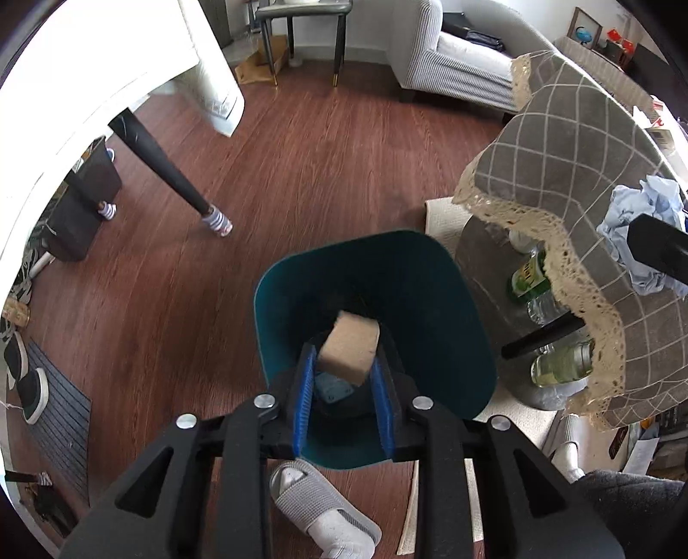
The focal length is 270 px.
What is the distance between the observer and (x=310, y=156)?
74.5cm

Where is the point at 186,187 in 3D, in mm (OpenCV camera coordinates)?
(-311, -196, 439)

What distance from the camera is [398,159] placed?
2.477ft

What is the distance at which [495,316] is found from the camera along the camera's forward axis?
418 millimetres

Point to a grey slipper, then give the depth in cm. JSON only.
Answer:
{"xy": [318, 503], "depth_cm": 34.0}

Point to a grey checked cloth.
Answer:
[572, 142]

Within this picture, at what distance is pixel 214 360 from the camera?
496 millimetres

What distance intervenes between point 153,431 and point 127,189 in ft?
2.744

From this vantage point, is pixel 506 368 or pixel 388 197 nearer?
pixel 506 368

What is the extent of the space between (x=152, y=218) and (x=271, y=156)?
0.424 m

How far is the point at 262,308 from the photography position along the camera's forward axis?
26.9 centimetres

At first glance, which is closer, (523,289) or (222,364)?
(523,289)

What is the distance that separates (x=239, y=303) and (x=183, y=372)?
0.204m

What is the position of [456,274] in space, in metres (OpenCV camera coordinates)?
(0.128, -0.012, 0.276)

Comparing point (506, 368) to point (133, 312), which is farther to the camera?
point (133, 312)

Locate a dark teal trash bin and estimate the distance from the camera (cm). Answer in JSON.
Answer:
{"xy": [430, 301], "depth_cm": 34.8}

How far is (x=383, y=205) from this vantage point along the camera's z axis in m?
0.671

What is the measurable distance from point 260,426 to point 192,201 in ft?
1.810

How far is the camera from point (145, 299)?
21.28 inches

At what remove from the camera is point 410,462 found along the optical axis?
42.6cm

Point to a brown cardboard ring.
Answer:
(349, 351)
